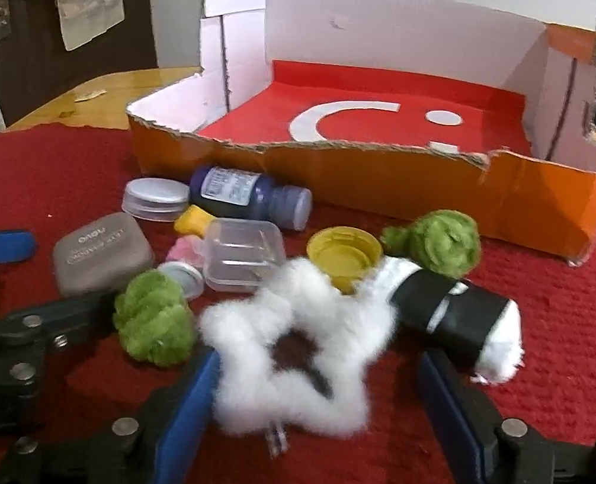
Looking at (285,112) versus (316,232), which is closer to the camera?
(316,232)

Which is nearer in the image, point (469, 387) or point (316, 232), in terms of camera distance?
point (469, 387)

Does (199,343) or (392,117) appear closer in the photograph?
(199,343)

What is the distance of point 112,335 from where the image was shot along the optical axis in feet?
0.436

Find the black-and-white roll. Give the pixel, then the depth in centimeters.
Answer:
[457, 317], 10.9 centimeters

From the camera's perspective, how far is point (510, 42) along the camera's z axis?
9.94 inches

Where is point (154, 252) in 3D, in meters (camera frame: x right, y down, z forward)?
(-0.071, 0.004, 0.171)

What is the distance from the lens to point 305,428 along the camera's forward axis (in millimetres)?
102

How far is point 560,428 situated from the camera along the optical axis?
0.091m

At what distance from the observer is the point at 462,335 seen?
4.14 inches

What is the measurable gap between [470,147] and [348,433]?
0.747 ft

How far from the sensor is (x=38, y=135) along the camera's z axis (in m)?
0.340

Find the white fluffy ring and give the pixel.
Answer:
(290, 350)

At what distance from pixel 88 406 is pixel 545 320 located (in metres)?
0.186

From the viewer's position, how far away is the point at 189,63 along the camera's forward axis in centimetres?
144.1

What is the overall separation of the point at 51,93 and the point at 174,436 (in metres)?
1.370

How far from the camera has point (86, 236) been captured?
0.509 feet

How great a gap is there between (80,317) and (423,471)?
125 millimetres

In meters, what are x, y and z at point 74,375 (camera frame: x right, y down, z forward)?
(-0.089, 0.051, 0.118)
